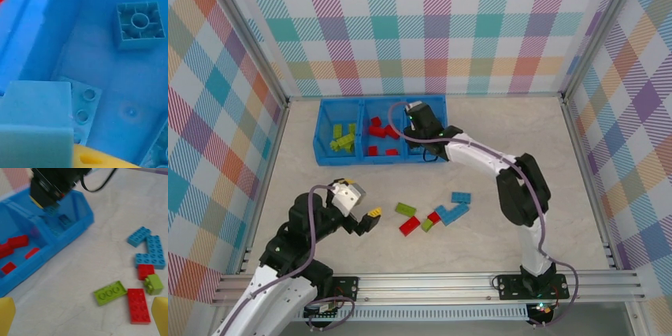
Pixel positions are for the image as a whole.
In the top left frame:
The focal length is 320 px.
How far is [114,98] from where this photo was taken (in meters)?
0.25

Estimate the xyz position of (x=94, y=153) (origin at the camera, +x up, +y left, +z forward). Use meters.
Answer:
(-0.018, -0.002, 0.088)

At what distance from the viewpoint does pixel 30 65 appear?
15.0 centimetres

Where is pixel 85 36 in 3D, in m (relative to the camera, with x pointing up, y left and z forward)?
(0.039, -0.001, 0.262)

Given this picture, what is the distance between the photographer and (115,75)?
25.5cm

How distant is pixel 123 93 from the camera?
9.90 inches

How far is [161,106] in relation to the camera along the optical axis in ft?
0.83

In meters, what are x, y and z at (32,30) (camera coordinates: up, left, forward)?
(0.024, 0.023, 0.142)

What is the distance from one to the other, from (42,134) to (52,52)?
145 millimetres

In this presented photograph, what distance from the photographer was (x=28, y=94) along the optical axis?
0.08 m

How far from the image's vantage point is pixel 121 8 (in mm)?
253

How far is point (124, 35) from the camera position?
0.822 ft

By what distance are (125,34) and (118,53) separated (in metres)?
0.02

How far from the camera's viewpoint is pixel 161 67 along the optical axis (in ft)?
0.86
